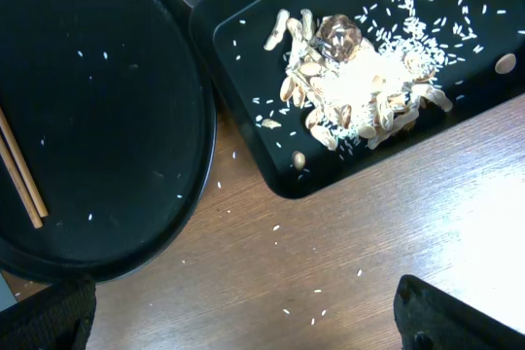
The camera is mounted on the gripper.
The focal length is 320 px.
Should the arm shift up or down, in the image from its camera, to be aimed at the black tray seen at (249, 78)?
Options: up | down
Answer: up
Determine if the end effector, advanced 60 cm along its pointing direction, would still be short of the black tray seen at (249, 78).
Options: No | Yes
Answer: No
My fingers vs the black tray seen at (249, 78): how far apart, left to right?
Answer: Right 0.4 cm.
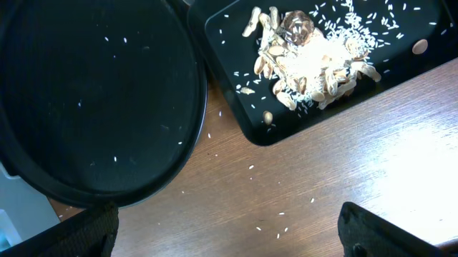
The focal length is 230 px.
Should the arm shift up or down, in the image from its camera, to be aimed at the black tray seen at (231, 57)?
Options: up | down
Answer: up
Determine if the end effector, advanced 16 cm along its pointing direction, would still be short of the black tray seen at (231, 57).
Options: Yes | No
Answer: Yes
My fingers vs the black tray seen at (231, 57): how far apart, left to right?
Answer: Right 0.4 cm.
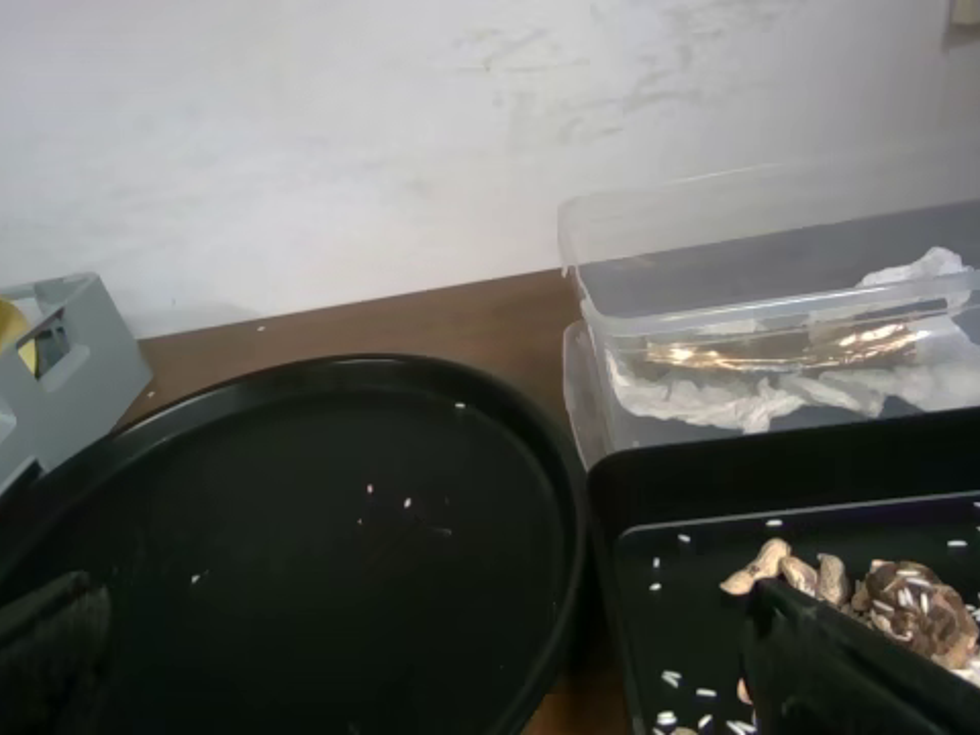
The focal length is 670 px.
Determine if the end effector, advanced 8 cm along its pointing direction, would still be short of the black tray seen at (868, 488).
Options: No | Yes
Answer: Yes
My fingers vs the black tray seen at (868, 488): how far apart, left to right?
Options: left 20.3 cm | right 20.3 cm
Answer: right 20.3 cm
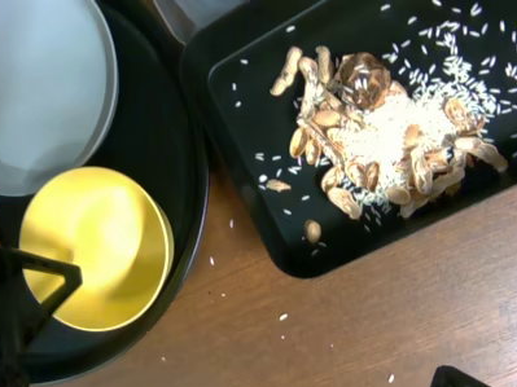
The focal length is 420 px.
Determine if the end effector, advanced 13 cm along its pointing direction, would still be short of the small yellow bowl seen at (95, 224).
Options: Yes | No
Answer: Yes
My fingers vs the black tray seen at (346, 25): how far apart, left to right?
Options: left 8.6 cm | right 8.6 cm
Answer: right 8.6 cm
